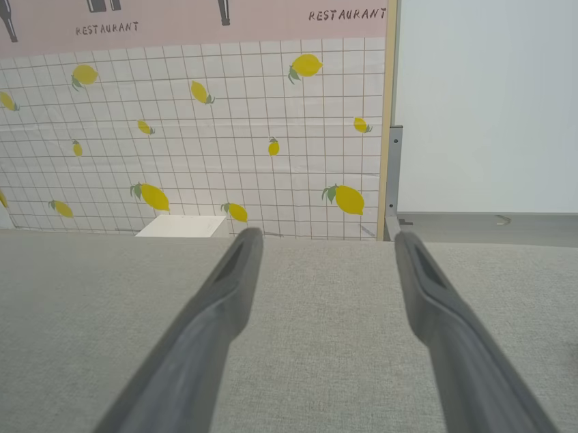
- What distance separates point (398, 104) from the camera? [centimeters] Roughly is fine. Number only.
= 97
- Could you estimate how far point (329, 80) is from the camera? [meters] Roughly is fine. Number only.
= 0.81
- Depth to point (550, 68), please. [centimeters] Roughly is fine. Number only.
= 85
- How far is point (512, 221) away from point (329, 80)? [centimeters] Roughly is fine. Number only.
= 80
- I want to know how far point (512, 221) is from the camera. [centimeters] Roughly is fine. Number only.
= 108
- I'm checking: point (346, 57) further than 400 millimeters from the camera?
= Yes
